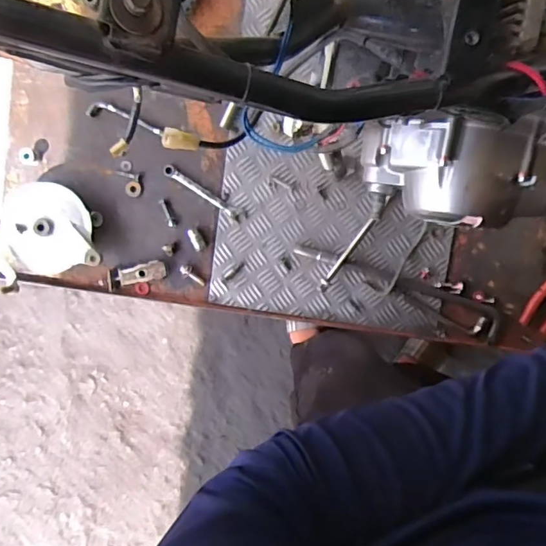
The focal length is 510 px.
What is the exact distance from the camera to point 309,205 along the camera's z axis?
0.87 m

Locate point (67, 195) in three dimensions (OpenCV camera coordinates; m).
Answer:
(-0.343, -0.129, 0.851)

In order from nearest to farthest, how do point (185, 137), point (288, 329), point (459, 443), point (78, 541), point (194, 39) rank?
point (194, 39) < point (459, 443) < point (185, 137) < point (288, 329) < point (78, 541)

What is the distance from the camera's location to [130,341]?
1.34 m

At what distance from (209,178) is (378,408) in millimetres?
599

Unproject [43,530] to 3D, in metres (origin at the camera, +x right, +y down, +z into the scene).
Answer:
(-0.631, 0.708, 1.408)

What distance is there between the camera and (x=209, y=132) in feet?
2.77

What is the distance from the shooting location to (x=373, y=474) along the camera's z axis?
33.1 cm

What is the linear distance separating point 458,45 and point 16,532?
1617 mm

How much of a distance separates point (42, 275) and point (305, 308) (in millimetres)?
468

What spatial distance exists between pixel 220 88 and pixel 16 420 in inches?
53.54

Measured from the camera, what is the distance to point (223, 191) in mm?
874

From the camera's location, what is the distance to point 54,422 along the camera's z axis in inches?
53.59

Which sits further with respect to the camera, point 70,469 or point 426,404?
point 70,469

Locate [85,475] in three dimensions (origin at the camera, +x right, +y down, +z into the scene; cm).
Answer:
(-50.5, 54.6, 137.8)

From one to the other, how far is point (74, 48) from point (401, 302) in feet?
2.32

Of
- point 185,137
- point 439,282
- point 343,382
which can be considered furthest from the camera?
point 439,282

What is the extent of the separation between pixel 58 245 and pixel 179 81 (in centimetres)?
65.3

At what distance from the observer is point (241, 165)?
86.9 cm

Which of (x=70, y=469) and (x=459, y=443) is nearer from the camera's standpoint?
(x=459, y=443)

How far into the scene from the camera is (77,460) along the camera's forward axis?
1.38 m

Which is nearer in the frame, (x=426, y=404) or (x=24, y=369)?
(x=426, y=404)

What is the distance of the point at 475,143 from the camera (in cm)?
48.1
